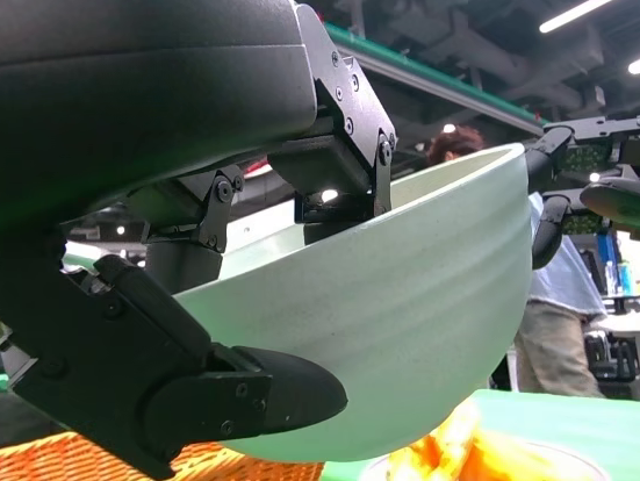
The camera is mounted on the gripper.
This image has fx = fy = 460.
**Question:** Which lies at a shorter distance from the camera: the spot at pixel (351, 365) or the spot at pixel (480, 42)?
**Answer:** The spot at pixel (351, 365).

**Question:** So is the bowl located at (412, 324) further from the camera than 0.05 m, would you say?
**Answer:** Yes.

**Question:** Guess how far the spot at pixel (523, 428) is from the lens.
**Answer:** 0.55 m.

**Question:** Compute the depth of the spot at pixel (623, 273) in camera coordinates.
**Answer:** 2.73 m.

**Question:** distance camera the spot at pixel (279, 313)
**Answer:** 0.11 m.

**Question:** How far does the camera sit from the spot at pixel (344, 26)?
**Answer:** 3.94 m.

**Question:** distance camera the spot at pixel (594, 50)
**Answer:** 4.29 m.

